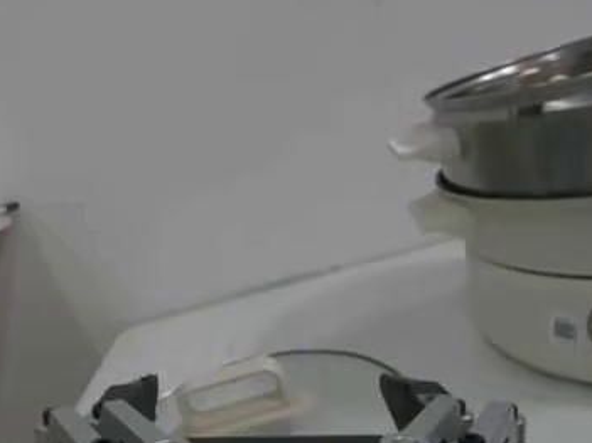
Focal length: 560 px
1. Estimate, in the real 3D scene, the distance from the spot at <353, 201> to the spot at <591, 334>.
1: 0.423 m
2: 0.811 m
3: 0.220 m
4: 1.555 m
1: 0.423 m
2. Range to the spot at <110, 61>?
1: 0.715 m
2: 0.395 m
1: 0.715 m
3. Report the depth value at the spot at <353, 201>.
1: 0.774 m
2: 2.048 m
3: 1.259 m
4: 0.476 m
1: 0.774 m
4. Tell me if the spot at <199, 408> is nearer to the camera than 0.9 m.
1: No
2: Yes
2: Yes
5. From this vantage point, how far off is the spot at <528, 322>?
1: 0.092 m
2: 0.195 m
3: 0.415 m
3: 0.415 m
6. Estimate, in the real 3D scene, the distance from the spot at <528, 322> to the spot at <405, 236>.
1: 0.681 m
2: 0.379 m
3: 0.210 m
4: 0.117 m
2: 0.379 m
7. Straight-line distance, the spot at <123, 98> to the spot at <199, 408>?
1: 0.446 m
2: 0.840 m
1: 0.446 m
